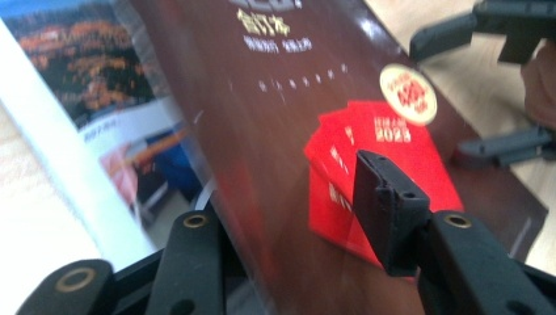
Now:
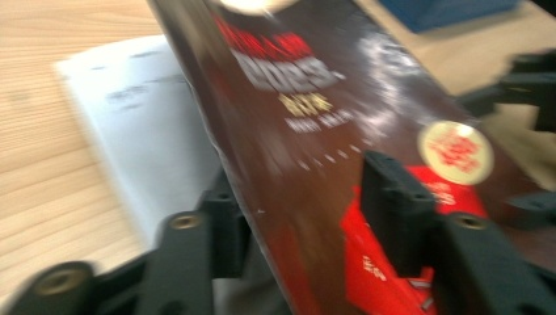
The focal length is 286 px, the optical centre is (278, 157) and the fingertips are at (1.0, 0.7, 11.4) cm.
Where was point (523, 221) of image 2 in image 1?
[469, 163]
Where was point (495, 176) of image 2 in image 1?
[439, 118]
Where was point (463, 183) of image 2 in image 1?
[416, 122]
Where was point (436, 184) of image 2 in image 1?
[395, 122]
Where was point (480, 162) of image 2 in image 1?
[427, 104]
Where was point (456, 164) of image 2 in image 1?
[410, 105]
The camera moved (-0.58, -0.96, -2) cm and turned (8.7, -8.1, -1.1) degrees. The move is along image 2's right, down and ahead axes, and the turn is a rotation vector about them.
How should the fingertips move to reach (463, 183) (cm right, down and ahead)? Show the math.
In image 1: (416, 122)
Lens distortion: small
Without the rotation = (416, 122) rotated by (-8.7, 8.1, 1.1) degrees = (469, 168)
Shift in y = 168 - 183 = -15 px
Pixels from centre = 168 - 157 = 11 px
Depth = (focal length × move down - pixels from centre × move ahead) / shift = (286 × (-0.96) - 11 × (-2)) / (-15) = (-274.56 - (-22)) / (-15) = -252.56 / (-15) = 16.8 cm
Right of the camera ≈ 11.0 cm
Down from the camera ≈ 1.5 cm
Offset = (right, down, depth) - fingertips = (11.0, 1.5, 16.8) - (1.0, 0.7, 11.4) = (10.0, 0.8, 5.4) cm
Would closing now pinch that exact spot? no
